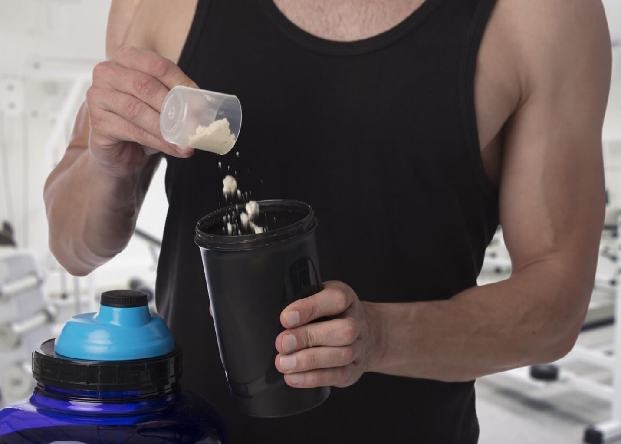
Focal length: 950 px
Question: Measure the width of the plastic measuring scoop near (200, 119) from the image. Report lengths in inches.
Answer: Approx. 2 in

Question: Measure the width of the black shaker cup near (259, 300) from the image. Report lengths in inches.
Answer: Approx. 3 in

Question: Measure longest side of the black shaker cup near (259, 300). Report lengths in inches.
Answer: Approx. 7 in

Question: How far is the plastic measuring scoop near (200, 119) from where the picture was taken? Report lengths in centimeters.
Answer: Approx. 79 cm

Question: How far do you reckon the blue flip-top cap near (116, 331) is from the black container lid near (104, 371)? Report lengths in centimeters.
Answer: Approx. 3 cm

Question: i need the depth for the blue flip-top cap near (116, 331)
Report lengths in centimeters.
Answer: Approx. 69 cm

